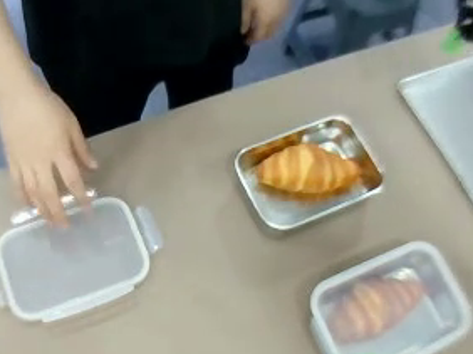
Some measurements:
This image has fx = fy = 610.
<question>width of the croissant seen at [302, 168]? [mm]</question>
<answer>It's about 69 mm across.</answer>
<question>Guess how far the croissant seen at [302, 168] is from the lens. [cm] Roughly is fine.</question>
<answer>I'd estimate 79 cm.</answer>
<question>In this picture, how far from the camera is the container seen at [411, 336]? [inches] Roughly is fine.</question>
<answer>Around 29 in.</answer>
